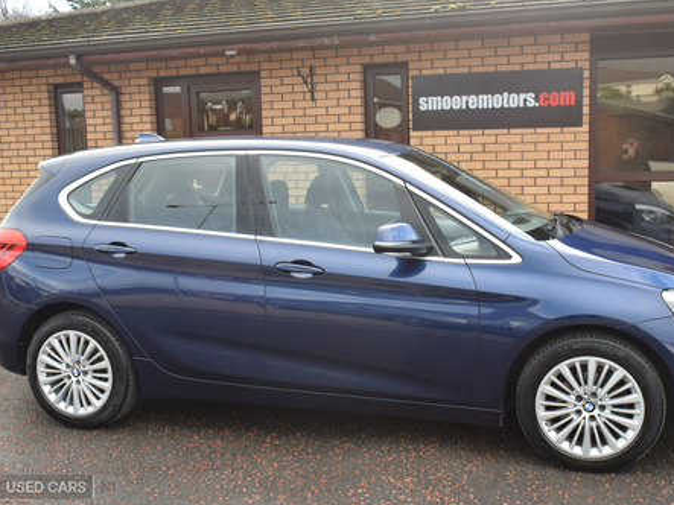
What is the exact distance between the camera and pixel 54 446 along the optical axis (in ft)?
13.5

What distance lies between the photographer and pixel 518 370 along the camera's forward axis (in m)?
3.60

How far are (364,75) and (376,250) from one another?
4874 mm

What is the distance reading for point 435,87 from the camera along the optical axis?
7711mm

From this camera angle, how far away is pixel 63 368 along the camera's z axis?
14.1ft

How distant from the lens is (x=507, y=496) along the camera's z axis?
10.8 feet

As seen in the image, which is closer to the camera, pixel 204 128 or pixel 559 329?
pixel 559 329

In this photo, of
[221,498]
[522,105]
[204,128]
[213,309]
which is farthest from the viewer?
[204,128]

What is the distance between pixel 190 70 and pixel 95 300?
513cm

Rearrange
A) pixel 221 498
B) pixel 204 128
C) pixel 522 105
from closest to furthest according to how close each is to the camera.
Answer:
pixel 221 498 < pixel 522 105 < pixel 204 128

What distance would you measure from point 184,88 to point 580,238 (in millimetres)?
6187

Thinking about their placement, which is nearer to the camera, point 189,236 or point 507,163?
point 189,236

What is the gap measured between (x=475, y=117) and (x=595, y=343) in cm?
464

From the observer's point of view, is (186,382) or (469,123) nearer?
(186,382)

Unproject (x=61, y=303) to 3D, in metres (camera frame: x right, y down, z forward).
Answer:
(-1.65, 0.31, 4.36)

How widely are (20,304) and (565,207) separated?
5.34 meters

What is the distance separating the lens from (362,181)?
12.9 ft

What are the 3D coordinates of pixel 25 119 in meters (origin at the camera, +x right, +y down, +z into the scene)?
(-4.01, -1.71, 9.45)

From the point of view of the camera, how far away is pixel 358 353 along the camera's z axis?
373cm

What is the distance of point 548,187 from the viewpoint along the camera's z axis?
747cm

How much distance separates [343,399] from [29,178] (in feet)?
23.7

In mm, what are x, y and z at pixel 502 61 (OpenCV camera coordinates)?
(1745, -2006, 7477)

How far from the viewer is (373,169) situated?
3.92m
